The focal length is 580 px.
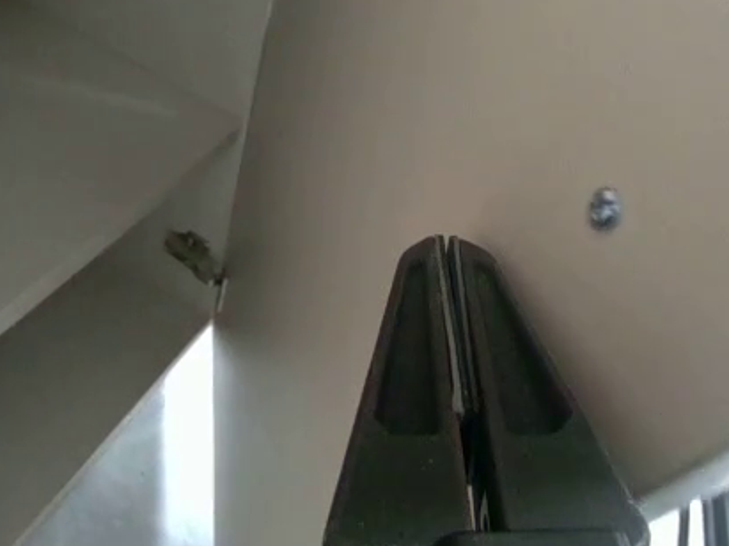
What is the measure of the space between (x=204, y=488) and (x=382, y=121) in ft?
1.95

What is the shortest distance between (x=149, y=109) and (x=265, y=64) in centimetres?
9.7

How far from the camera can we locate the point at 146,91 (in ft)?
1.53

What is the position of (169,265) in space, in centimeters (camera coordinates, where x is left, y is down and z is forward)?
(20.0, -0.8, 61.5)

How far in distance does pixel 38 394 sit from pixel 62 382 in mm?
22

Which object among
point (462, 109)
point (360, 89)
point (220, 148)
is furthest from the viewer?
point (220, 148)

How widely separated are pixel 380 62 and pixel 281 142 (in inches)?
6.14

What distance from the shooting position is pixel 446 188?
17.4 centimetres

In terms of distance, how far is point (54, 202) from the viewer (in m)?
0.38

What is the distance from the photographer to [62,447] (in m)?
0.53

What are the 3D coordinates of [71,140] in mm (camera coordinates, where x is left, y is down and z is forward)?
(197, -89, 410)

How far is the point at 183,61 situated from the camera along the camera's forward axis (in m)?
0.47

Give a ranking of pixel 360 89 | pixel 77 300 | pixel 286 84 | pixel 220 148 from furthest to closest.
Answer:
pixel 77 300 > pixel 220 148 > pixel 286 84 > pixel 360 89

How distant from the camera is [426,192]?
18.5cm

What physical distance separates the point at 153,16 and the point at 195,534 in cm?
52.9

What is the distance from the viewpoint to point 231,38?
17.31 inches

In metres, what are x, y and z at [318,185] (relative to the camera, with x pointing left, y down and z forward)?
(0.022, -0.043, 0.288)

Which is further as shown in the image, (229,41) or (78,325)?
(78,325)

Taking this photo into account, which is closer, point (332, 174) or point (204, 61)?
point (332, 174)

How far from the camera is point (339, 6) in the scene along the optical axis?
271mm

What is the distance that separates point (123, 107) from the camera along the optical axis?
1.464 feet

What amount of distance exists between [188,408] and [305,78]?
0.52 m
